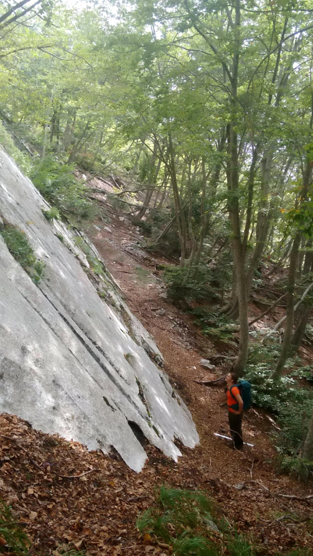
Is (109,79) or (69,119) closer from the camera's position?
(109,79)

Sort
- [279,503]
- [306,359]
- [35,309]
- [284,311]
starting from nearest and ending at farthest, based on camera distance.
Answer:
[35,309] → [279,503] → [306,359] → [284,311]

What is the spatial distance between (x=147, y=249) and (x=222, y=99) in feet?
32.7

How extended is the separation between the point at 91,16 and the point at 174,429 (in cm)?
1393

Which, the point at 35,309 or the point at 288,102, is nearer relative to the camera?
the point at 35,309

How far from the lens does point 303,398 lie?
9.52 m

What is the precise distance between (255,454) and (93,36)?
46.3 ft

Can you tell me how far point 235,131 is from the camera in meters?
8.68

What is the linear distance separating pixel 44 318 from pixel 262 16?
30.2ft

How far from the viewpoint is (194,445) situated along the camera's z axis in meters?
6.38

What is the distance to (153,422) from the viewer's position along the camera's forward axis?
529 cm

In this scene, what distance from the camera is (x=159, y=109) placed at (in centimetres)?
885

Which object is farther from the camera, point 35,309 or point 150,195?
point 150,195

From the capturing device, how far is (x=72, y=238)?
9.73 m

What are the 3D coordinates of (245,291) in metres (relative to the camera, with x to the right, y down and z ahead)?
(2.36, 0.36, 9.43)

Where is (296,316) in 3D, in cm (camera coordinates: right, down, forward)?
(694, 192, 1753)

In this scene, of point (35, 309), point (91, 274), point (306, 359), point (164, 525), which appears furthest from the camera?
point (306, 359)

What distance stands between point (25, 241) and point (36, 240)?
0.91 m

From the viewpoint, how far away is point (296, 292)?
46.5ft

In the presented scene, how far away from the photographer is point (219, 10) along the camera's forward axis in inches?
300

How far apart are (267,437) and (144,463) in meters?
5.21

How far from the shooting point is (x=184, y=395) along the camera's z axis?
29.3 feet

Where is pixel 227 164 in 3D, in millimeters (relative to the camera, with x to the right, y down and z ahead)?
(2281, -3648, 11320)
